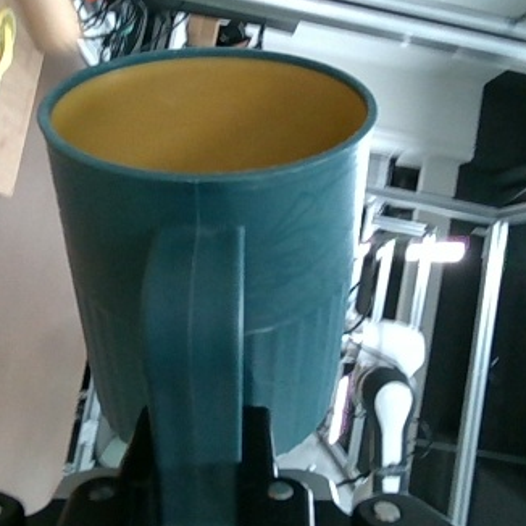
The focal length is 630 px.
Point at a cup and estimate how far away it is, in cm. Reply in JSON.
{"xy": [229, 142], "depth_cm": 18.4}
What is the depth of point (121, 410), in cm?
15.9
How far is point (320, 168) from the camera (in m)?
0.117
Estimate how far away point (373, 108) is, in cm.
14.2
